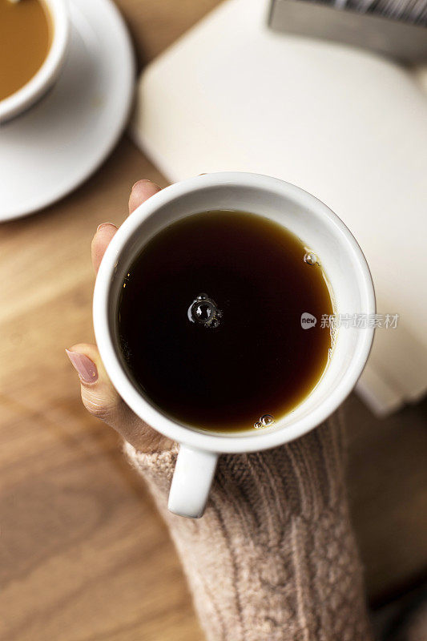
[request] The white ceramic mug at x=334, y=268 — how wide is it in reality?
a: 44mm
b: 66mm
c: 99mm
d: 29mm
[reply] c
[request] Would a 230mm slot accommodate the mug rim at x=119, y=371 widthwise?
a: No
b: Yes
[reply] b
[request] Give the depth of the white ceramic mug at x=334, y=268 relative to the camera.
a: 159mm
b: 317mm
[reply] b
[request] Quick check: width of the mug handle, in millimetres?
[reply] 13mm
